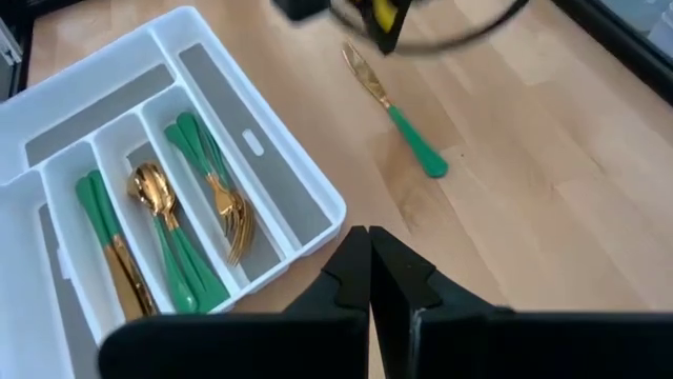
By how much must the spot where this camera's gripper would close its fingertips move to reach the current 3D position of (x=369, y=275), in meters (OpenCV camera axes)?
(-0.003, 0.000, -0.035)

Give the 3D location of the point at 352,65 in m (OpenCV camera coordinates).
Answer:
(0.020, -0.157, 0.436)

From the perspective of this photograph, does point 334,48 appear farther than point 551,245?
Yes

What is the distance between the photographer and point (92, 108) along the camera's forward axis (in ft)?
1.532

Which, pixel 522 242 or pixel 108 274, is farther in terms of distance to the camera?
pixel 108 274

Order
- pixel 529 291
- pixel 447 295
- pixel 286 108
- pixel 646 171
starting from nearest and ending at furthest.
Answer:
pixel 447 295 < pixel 529 291 < pixel 646 171 < pixel 286 108

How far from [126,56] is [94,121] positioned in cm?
9.7

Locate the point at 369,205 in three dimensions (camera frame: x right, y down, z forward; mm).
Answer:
(33, 16, 346)

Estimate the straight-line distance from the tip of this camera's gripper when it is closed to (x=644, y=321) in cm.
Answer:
7.6

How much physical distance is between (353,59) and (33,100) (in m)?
0.410

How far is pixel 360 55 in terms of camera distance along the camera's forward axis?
443 mm

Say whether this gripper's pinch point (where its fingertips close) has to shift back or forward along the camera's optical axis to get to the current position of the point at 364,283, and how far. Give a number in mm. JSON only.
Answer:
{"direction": "back", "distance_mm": 39}

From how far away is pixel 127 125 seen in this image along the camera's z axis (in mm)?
395

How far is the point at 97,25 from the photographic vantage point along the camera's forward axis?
57.1 centimetres

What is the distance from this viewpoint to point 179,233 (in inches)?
13.25

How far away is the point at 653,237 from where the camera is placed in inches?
11.41

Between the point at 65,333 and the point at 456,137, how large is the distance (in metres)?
0.437

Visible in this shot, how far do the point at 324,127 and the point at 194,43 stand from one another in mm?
251

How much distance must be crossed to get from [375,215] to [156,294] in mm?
216

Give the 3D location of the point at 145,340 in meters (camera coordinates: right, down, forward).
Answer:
(-0.020, 0.016, 0.035)

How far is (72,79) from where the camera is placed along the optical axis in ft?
1.448

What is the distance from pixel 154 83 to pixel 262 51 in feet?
0.510

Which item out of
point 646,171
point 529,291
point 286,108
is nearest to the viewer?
point 529,291

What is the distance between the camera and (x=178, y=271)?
1.059ft

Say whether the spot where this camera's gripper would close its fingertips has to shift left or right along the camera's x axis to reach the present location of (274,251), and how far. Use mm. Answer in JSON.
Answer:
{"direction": "left", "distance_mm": 70}

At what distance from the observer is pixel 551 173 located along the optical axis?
13.01 inches

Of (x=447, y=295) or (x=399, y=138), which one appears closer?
(x=447, y=295)
